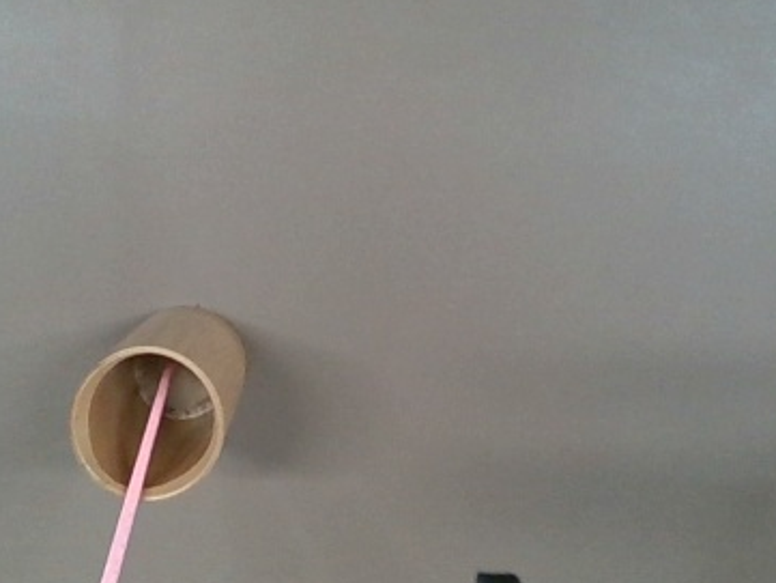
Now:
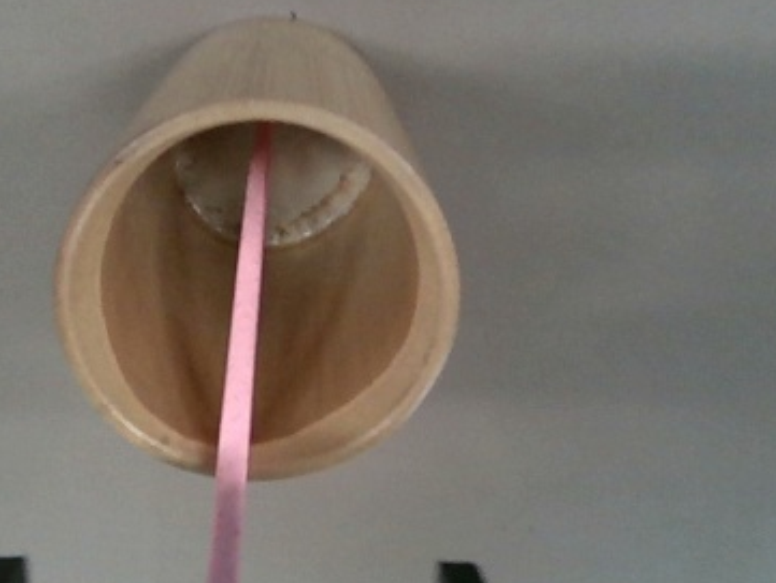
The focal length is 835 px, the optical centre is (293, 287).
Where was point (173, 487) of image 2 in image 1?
[125, 567]
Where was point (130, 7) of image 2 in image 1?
[121, 300]
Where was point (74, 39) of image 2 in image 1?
[93, 314]
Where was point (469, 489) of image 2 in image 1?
[300, 577]
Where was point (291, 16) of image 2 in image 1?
[198, 307]
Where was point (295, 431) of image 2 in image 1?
[163, 484]
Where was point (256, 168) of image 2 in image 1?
[166, 378]
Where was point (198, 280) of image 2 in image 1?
[137, 429]
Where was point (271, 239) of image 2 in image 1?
[182, 416]
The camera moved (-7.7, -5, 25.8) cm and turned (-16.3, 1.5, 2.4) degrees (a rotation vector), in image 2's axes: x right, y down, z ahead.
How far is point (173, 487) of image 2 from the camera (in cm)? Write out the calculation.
In image 1: (125, 567)
Lens distortion: small
With the camera's turn undone = (125, 567) rotated by (16.3, -1.5, -2.4) degrees = (118, 327)
Shift in y = 327 - 487 = -160 px
Pixels from centre = 327 - 287 = 40 px
Depth = (focal length * move down - pixels from centre * move ahead) / shift = (835 * (-5) - 40 * 25.8) / (-160) = (-4175 - 1032) / (-160) = -5207 / (-160) = 32.5 cm
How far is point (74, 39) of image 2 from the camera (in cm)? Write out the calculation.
In image 1: (93, 314)
Lens distortion: small
With the camera's turn undone = (93, 314) rotated by (16.3, -1.5, -2.4) degrees = (59, 81)
Shift in y = 81 - 39 = 42 px
Pixels from centre = 81 - 287 = -206 px
Depth = (focal length * move down - pixels from centre * move ahead) / shift = (835 * (-5) - (-206) * 25.8) / 42 = (-4175 - (-5314.8)) / 42 = 1139.8 / 42 = 27.1 cm
